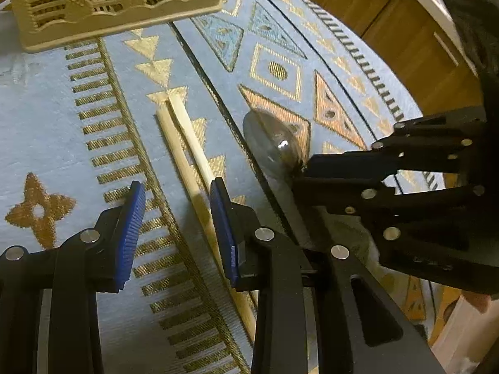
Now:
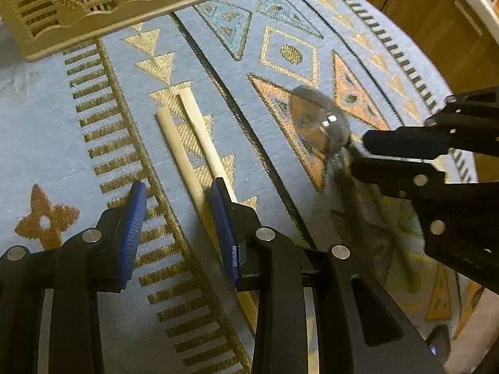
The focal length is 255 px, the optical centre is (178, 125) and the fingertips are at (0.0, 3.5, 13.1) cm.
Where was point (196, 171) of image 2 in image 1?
[192, 169]
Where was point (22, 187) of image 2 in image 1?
[18, 176]
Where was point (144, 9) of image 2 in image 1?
[147, 15]
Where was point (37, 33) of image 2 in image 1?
[42, 25]
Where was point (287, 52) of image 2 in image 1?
[274, 69]
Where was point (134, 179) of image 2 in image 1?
[131, 173]
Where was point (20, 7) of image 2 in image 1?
out of view
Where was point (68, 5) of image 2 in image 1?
[78, 2]
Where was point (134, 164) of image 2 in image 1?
[132, 158]
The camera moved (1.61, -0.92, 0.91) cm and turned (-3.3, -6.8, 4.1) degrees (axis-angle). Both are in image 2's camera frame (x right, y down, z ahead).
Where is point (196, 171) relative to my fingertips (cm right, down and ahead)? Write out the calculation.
Match in image 1: (192, 169)
Lens distortion: small
Without the rotation = (192, 169) rotated by (3.3, 6.8, -4.1) degrees = (225, 152)
Disparity in x = 225 - 196 = 29 px
Pixels from centre = 225 - 178 = 47 px
Depth = (focal length * move right - pixels from centre * move ahead) / disparity = (255 * 1.61 - 47 * 0.91) / 29 = (410.55 - 42.77) / 29 = 367.78 / 29 = 12.7 cm
Right of the camera = (x - centre x) * depth / focal length = (196 - 178) * 12.7 / 255 = 0.9 cm
Down from the camera = (y - centre y) * depth / focal length = (171 - 125) * 12.7 / 255 = 2.3 cm
Offset = (right, down, depth) - fingertips = (0.9, 2.3, 12.7) - (0.0, 3.5, 13.1) = (0.9, -1.2, -0.4) cm
Between the fingers? maybe
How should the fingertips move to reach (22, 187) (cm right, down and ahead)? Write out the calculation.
Match in image 1: (18, 176)
Lens distortion: noticeable, but triangulation still works here
Without the rotation = (18, 176) rotated by (3.3, 6.8, -4.1) degrees = (62, 168)
Disparity in x = 62 - 22 = 40 px
Pixels from centre = 62 - 178 = -116 px
Depth = (focal length * move right - pixels from centre * move ahead) / disparity = (255 * 1.61 - (-116) * 0.91) / 40 = (410.55 - (-105.56)) / 40 = 516.11 / 40 = 12.9 cm
Right of the camera: about -9.3 cm
Down from the camera: about 3.7 cm
Offset = (right, down, depth) - fingertips = (-9.3, 3.7, 12.9) - (0.0, 3.5, 13.1) = (-9.3, 0.2, -0.2) cm
Between the fingers? no
